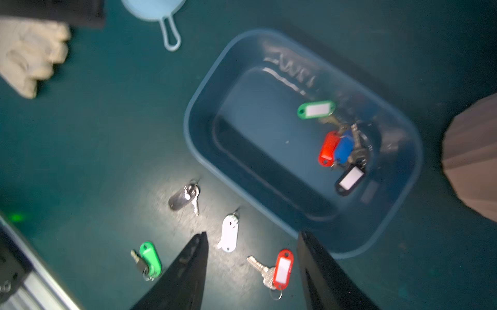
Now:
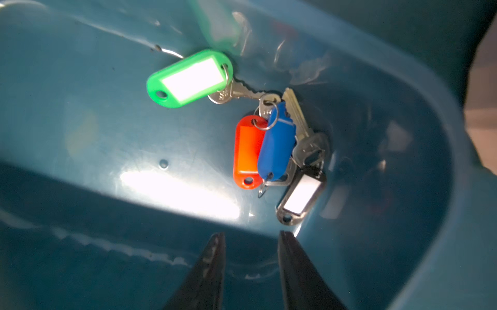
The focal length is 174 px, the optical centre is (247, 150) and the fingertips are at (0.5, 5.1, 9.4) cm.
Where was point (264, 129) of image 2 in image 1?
[339, 137]
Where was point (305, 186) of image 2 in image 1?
[353, 174]
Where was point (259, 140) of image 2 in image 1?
[335, 143]
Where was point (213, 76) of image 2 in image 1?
[326, 111]
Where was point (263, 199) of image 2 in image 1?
[329, 176]
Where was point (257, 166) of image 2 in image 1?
[332, 155]
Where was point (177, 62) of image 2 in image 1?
[313, 102]
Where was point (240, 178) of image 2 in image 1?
[322, 159]
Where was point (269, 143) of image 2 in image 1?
[340, 145]
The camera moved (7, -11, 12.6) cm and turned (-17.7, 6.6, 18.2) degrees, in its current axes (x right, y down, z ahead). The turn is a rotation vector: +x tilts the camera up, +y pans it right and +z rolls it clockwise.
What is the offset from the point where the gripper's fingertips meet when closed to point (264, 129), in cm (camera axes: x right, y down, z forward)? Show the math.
Match in image 1: (339, 137)
Lens distortion: small
Without the rotation = (339, 137) rotated by (17.7, -6.6, -18.2) degrees = (305, 56)
Shift in y = 56 − 129 = -73 px
Pixels from centre = 56 − 150 = -94 px
Depth = (focal length × move down − pixels from centre × move ahead) / shift = (174 × (-11) − (-94) × 12.6) / (-73) = (-1914 − (-1184.4)) / (-73) = -729.6 / (-73) = 10.0 cm
Right of the camera = (x − centre x) × depth / focal length = (264 − 247) × 10.0 / 174 = 1.0 cm
Down from the camera = (y − centre y) × depth / focal length = (129 − 150) × 10.0 / 174 = -1.2 cm
Offset = (right, down, depth) − fingertips = (1.0, -1.2, 10.0) − (0.5, 5.1, 9.4) = (0.5, -6.3, 0.6) cm
Between the fingers? no
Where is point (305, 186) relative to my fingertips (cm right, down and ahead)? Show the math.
Match in image 1: (353, 174)
Lens distortion: small
Without the rotation = (353, 174) rotated by (17.7, -6.6, -18.2) degrees = (324, 90)
Shift in y = 90 − 186 = -96 px
Pixels from centre = 90 − 150 = -60 px
Depth = (focal length × move down − pixels from centre × move ahead) / shift = (174 × (-11) − (-60) × 12.6) / (-96) = (-1914 − (-756)) / (-96) = -1158 / (-96) = 12.1 cm
Right of the camera ≈ 4.0 cm
Down from the camera ≈ 2.3 cm
Offset = (right, down, depth) − fingertips = (4.0, 2.3, 12.1) − (0.5, 5.1, 9.4) = (3.5, -2.8, 2.7) cm
Between the fingers? no
